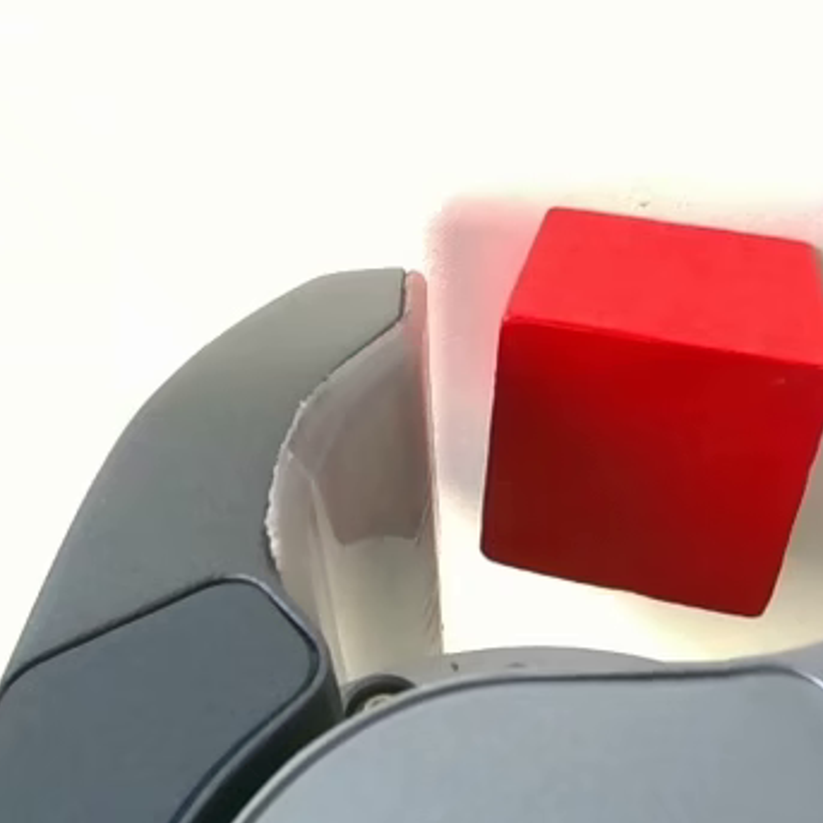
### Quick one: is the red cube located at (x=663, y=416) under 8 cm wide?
Yes

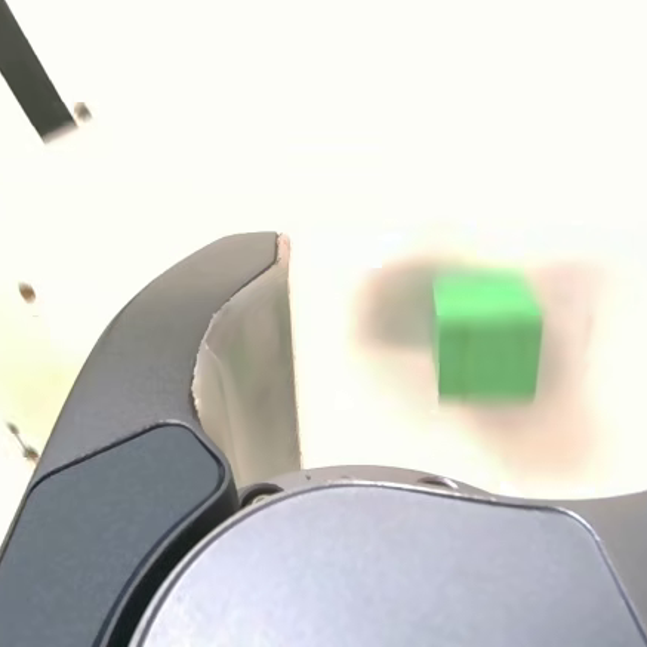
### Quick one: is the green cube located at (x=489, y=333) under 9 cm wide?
Yes

